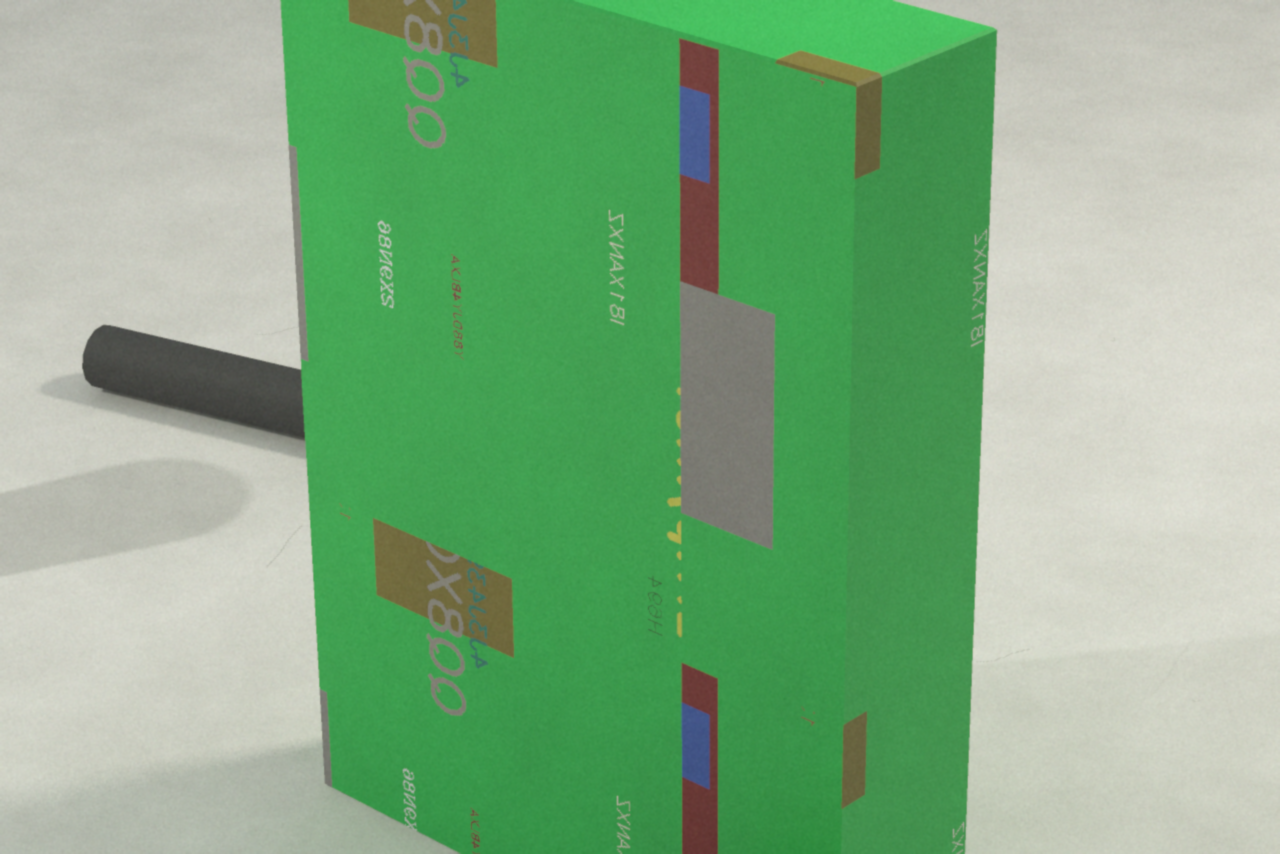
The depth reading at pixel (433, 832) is 101.9cm.
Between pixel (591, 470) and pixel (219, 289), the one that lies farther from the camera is pixel (219, 289).
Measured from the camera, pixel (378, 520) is 98.7cm away.
